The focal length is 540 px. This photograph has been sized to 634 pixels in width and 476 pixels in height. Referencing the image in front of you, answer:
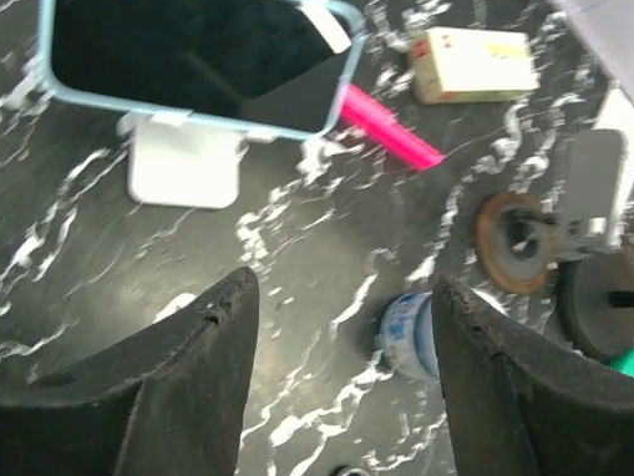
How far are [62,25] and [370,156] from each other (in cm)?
24.1

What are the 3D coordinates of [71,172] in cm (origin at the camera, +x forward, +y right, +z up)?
(32.7, -14.5, 3.9)

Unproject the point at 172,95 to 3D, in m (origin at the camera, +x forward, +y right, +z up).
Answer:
(0.272, -0.072, 0.072)

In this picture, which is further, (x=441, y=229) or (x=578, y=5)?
(x=578, y=5)

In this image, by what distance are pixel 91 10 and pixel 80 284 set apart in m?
0.155

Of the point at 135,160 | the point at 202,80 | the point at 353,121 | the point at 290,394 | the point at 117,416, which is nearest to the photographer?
the point at 117,416

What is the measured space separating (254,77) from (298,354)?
0.620 ft

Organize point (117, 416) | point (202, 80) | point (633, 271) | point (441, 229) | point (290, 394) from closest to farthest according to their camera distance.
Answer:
1. point (117, 416)
2. point (202, 80)
3. point (290, 394)
4. point (441, 229)
5. point (633, 271)

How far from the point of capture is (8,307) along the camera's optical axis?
11.98 inches

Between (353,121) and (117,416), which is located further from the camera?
(353,121)

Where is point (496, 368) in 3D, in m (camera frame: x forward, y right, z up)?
(0.086, 0.029, -0.021)

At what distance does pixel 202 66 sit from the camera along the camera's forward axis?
0.270m

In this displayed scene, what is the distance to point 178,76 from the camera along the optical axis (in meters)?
0.269

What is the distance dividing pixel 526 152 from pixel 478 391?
1.500 ft

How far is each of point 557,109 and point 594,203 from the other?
17.4cm

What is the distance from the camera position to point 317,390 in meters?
0.377

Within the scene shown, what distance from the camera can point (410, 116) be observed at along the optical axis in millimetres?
448

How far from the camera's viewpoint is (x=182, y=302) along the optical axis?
345 mm

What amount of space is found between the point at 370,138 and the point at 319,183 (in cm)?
6.2

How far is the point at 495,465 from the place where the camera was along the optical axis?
0.087 meters

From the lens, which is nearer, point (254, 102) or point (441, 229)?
point (254, 102)

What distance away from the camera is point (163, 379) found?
0.265 feet

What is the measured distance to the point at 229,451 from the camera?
0.124 m
